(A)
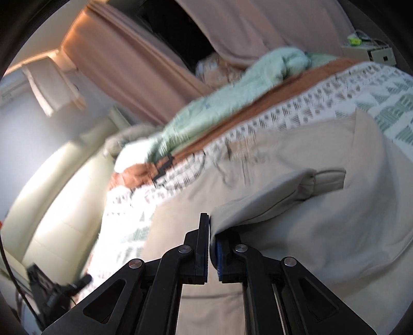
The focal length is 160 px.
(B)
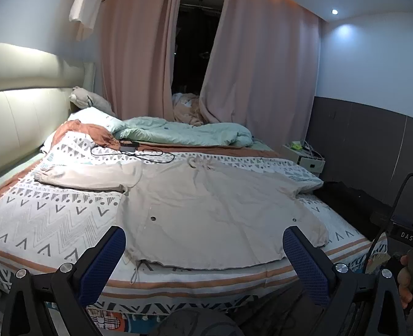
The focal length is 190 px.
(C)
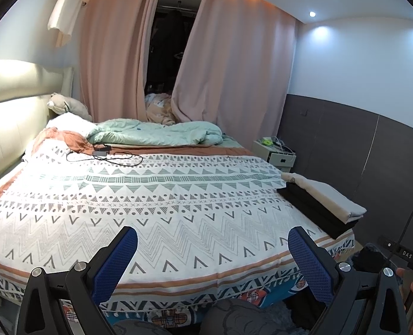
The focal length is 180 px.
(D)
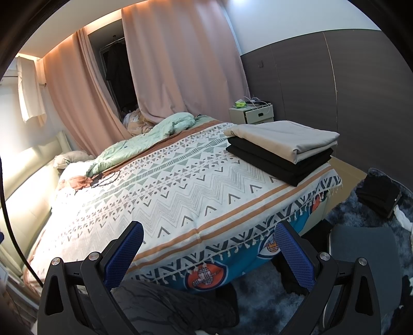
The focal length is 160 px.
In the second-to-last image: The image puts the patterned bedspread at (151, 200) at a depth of 26.9 in.
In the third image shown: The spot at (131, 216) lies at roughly 22.3 in from the camera.
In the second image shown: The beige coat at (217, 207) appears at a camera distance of 24.8 in.
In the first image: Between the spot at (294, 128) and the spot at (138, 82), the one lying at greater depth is the spot at (138, 82).
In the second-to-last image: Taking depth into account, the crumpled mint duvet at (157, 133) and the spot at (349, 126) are 73.4 in apart.
